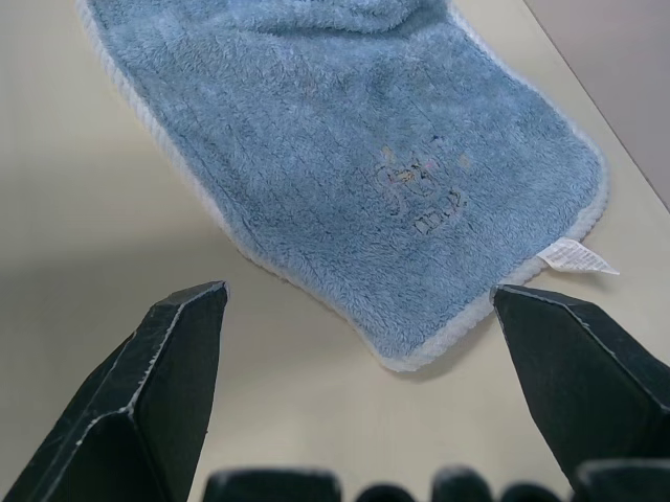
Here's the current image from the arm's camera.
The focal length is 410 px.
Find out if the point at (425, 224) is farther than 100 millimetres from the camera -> Yes
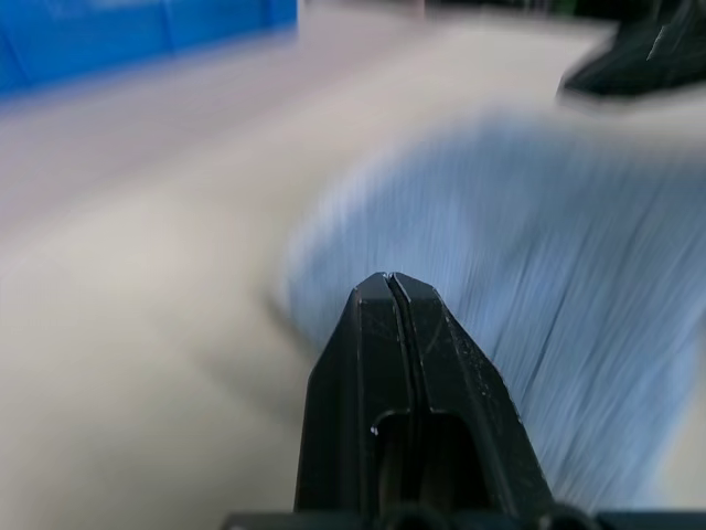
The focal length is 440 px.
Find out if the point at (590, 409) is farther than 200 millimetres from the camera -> No
